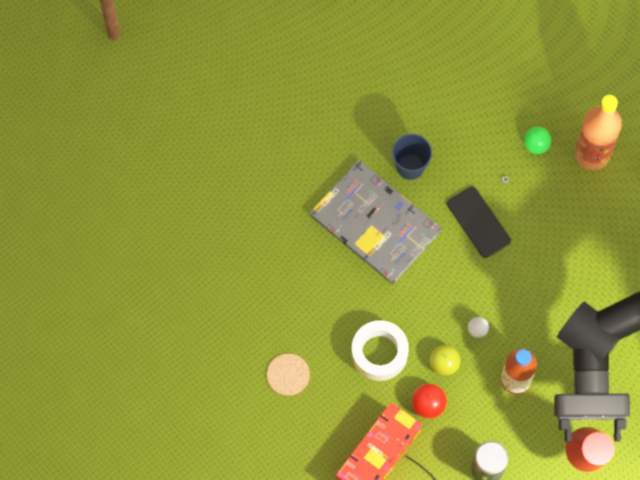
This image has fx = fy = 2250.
Is the phone at (x=478, y=222) less than 10 m away from where the picture was taken? Return a boolean. true
Is the bottle at (x=518, y=371) less than 2.6 m away from where the picture was taken? Return a boolean. false
Is the point at (x=250, y=129) less than 2 m away from where the picture was taken? Return a boolean. false
Is the point at (x=375, y=126) less than 4 m away from where the picture was taken? Return a boolean. false
Is the point at (x=188, y=45) less than 10 m away from where the picture was taken? Return a boolean. true
Is the point at (x=209, y=74) less than 10 m away from where the picture was taken? Return a boolean. true
Find the distance between the point at (x=522, y=21) and the camera. Answer in m. approximately 4.88 m
how far away is the point at (x=235, y=406) from the camera in this shot
Answer in m. approximately 4.63 m
